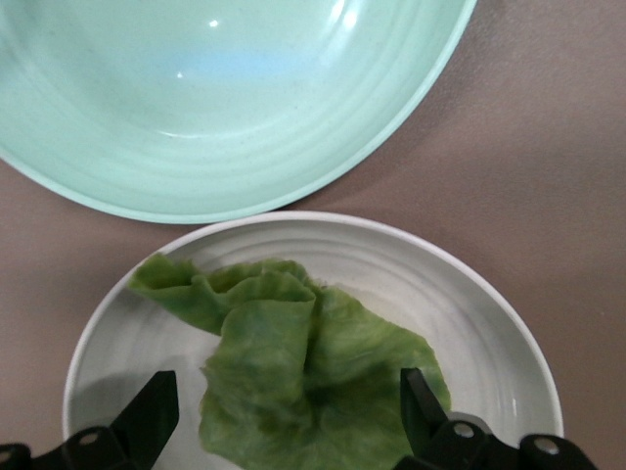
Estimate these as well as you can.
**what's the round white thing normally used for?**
serving or holding food

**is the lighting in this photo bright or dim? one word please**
dim

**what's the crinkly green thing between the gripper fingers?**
it looks like a leaf of lettuce.

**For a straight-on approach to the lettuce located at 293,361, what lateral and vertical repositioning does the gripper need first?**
Right: 0.003 metres, then up: 0.016 metres

